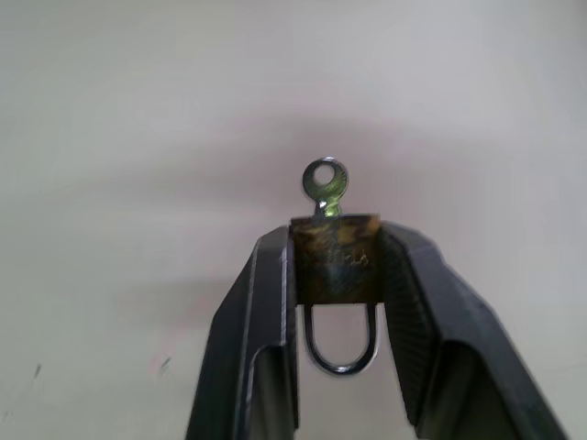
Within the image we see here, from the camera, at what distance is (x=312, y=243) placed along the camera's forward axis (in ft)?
0.303

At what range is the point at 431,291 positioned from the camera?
6.4 centimetres

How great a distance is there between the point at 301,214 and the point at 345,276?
35 mm

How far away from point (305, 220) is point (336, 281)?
0.69 inches

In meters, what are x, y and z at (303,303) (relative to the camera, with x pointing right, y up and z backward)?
(0.004, -0.021, -0.092)

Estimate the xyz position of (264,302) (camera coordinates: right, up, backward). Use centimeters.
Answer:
(-0.4, -1.5, -6.6)

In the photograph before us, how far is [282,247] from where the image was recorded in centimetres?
8.1

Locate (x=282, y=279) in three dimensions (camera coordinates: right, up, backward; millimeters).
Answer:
(-1, -12, -70)

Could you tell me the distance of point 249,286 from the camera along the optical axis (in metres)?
0.070

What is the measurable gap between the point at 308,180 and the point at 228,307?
0.044 metres

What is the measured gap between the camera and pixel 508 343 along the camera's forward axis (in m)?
0.060

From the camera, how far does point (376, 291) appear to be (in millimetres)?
89

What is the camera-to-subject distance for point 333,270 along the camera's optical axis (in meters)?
0.091

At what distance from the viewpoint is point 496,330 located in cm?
6.0

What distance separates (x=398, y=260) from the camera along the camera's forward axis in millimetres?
75

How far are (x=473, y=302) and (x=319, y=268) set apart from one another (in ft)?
0.124
